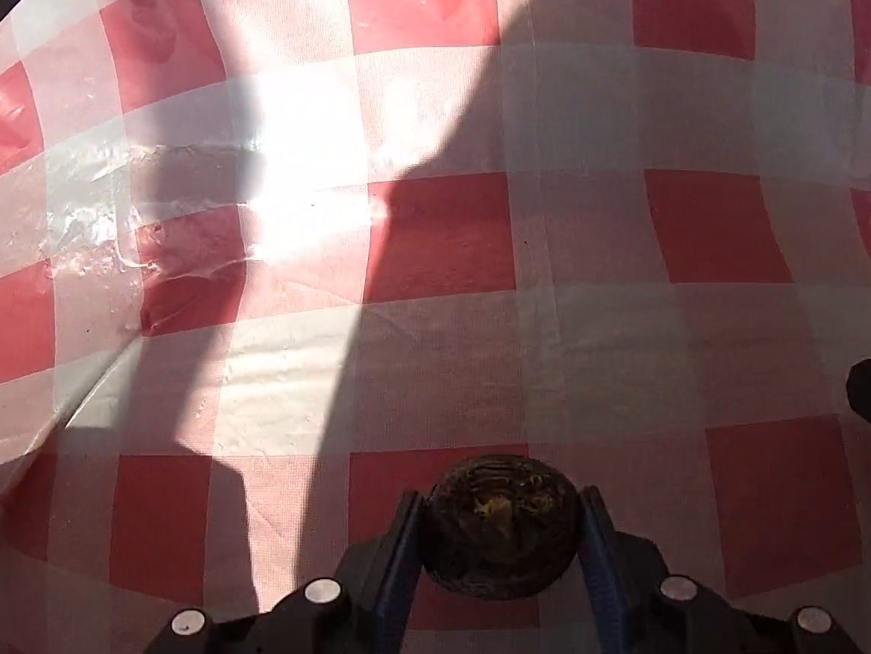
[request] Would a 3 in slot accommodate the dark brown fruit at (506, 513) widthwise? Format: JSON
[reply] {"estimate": true}
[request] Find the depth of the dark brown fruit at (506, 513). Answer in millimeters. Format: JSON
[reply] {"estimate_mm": 103}
